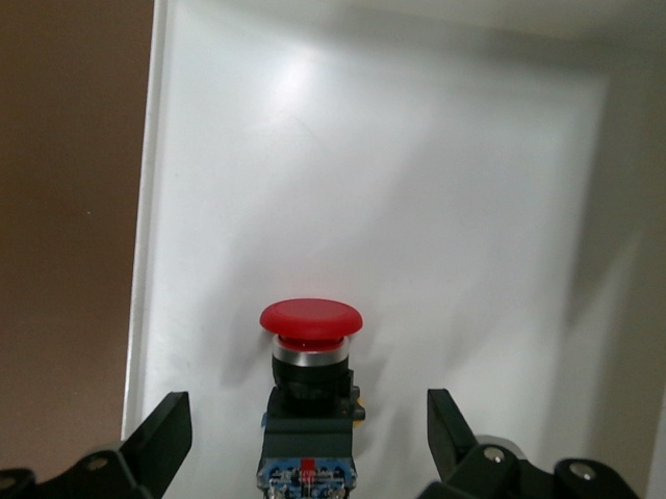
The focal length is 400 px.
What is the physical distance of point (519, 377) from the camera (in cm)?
18.3

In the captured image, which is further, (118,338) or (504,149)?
(118,338)

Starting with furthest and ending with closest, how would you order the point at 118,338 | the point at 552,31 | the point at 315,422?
the point at 118,338
the point at 552,31
the point at 315,422

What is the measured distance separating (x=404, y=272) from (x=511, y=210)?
0.054 meters

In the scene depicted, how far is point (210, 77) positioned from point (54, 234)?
0.759 ft

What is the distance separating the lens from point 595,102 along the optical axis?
6.80 inches

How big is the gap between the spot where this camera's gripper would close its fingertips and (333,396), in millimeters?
18

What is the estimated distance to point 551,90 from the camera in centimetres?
17.2

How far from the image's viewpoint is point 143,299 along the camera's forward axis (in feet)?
0.540

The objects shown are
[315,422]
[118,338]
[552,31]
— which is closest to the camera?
[315,422]

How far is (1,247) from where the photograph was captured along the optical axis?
309 mm

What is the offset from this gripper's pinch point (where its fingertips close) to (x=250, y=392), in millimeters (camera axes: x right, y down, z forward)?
(-27, 2, 13)

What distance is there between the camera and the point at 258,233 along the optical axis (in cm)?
17.0

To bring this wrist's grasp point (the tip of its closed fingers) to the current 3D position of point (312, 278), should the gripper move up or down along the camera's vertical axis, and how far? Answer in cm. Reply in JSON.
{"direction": "up", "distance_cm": 4.8}

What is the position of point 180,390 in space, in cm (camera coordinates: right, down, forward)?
(-6.8, 6.1, 17.5)

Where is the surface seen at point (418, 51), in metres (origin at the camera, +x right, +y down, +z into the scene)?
(0.035, -0.084, 0.167)

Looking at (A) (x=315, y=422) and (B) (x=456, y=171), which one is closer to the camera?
(A) (x=315, y=422)

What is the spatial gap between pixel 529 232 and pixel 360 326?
0.089 meters

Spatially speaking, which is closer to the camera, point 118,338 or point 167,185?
point 167,185

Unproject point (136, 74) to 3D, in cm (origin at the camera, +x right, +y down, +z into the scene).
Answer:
(-15.0, -13.4, 30.1)

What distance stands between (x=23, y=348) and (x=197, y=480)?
0.234 m

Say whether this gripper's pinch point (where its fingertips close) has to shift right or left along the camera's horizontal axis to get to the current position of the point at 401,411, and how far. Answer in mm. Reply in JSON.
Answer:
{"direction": "right", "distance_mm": 41}

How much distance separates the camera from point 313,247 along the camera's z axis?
6.79 inches

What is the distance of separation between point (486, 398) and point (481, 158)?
0.108m

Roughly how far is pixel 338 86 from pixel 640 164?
13.7cm

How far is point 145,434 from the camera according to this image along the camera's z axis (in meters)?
0.118

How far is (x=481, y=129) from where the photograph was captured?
0.563 ft
